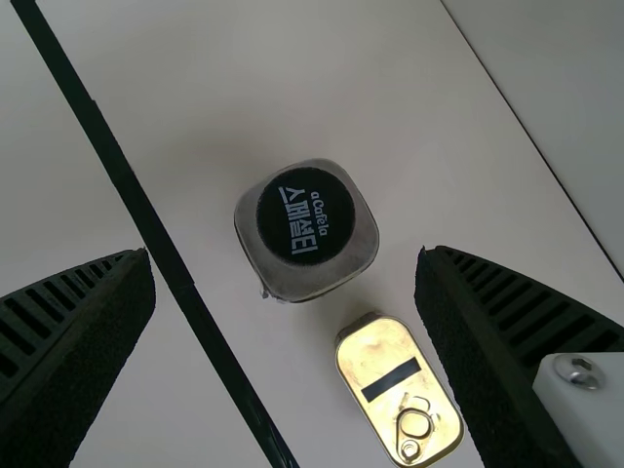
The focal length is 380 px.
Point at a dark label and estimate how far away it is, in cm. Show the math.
Location: (306, 212)
Edge pixels: (256, 216), (354, 216)
Apparent size = 354 - 256 = 98 px
Physical size: about 3.8 cm
Depth = focal length * physical size / apparent size = 380 * 3.8 / 98 = 14.7 cm
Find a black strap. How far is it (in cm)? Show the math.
Location: (163, 251)
Edge pixels: (144, 239), (164, 228)
Apparent size = sqrt((164 - 144)^2 + (239 - 228)^2) = 23 px
Physical size: about 1.9 cm
Depth = focal length * physical size / apparent size = 380 * 1.9 / 23 = 31.4 cm
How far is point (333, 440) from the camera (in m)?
0.298
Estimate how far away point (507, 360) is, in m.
0.069
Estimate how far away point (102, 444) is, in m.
0.296
